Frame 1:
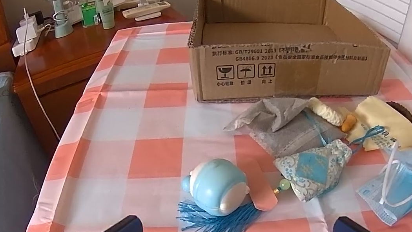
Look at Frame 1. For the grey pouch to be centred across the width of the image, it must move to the left.
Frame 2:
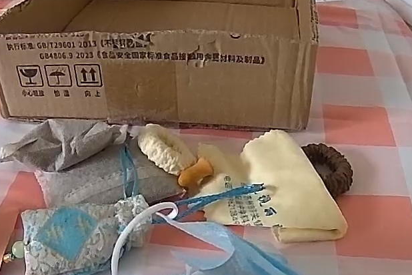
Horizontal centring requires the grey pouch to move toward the right.
